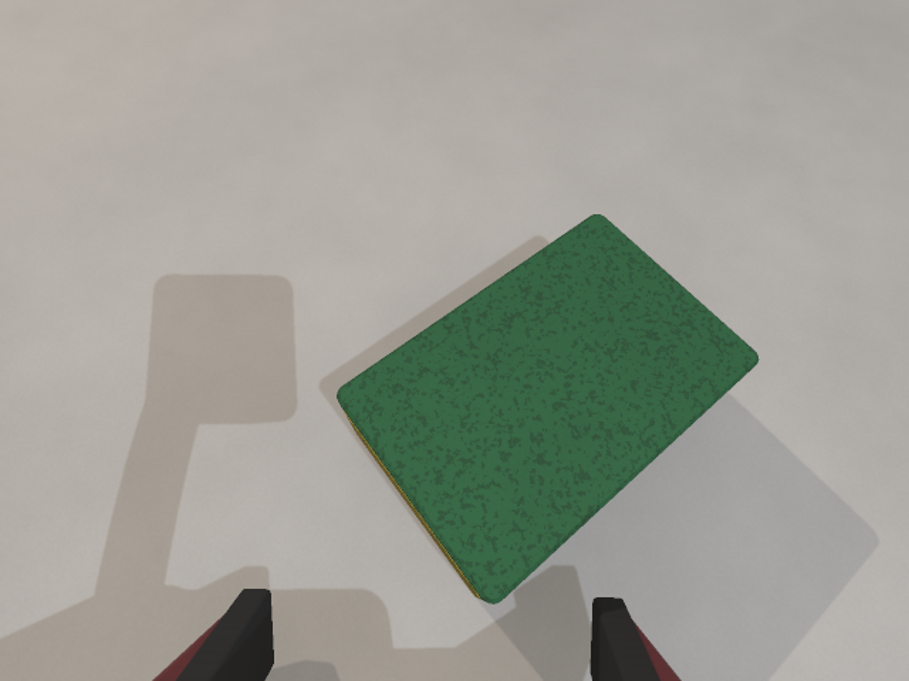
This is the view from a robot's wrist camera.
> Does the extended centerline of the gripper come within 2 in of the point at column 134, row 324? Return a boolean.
false
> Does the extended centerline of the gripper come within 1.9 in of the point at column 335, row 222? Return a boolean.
false
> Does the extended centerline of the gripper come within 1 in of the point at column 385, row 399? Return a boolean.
false
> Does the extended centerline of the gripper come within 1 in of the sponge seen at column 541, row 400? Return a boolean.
false
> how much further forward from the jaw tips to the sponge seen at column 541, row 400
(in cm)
0.9 cm along the approach axis.
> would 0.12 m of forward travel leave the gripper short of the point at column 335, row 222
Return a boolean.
false
